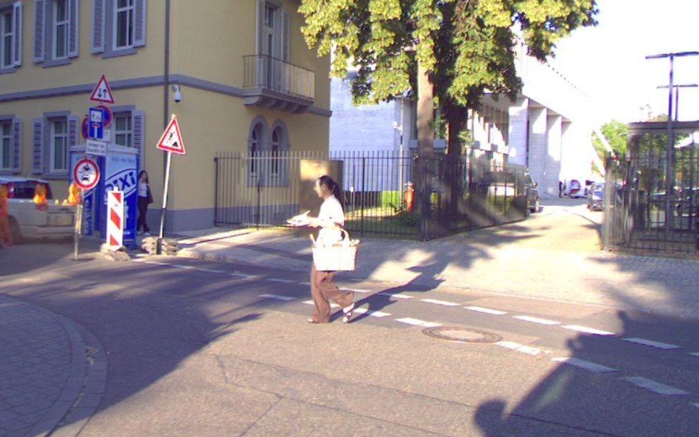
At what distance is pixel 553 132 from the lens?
251 feet

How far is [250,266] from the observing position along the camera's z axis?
12870mm

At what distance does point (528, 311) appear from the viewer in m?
9.36

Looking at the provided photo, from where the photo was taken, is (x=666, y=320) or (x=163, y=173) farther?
(x=163, y=173)

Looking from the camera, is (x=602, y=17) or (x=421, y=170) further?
(x=602, y=17)

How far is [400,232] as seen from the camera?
1937 centimetres

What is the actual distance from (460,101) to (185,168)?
32.5 ft

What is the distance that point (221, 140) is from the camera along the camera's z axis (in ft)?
68.1

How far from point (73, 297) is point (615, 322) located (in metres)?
6.54

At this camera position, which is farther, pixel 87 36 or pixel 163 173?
pixel 87 36

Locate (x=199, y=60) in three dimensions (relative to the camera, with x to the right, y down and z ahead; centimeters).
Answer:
(-418, -424, 1939)

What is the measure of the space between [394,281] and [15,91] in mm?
16493

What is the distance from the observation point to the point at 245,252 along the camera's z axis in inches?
581

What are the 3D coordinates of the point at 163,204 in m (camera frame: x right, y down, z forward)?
(-5.04, -0.36, 18.91)

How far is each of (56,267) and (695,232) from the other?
16.6 m

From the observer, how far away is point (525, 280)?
12.4 metres

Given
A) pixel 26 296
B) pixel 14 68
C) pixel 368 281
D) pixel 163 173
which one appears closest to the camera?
pixel 26 296

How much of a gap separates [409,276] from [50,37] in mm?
15253

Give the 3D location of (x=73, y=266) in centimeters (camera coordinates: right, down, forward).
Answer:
(-465, 81, 1156)

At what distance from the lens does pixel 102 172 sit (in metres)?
13.5

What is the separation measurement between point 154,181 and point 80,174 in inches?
230

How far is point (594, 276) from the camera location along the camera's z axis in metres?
13.0

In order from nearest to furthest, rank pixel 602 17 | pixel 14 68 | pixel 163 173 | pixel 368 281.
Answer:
1. pixel 368 281
2. pixel 163 173
3. pixel 14 68
4. pixel 602 17
